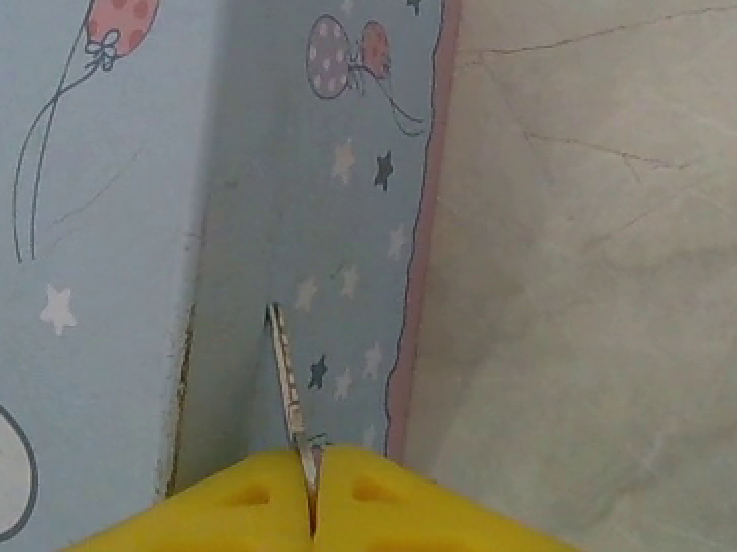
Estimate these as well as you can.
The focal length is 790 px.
Between the thin key at (288, 385) and the surface at (13, 164), what's the distance?
Around 0.044 m.
Judging by depth only, is the surface at (333, 466) nearer to the viewer than the surface at (685, 67)? Answer yes or no.
Yes.
Can you tell how far the thin key at (288, 385) is from the camera?
Around 0.100 m.
Need the camera-distance difference: the surface at (369, 277) minus the surface at (216, 95).
Around 0.045 m.
How far off is the surface at (232, 210) from whoever took this picture?
Around 0.088 m.
Between the surface at (685, 67) and the surface at (232, 210), how far is it?
Around 0.085 m.
How far away does the surface at (65, 351) sit from the point where this was shot?
Around 0.090 m.
Depth of the surface at (13, 164) from the viewer?
Around 0.093 m.
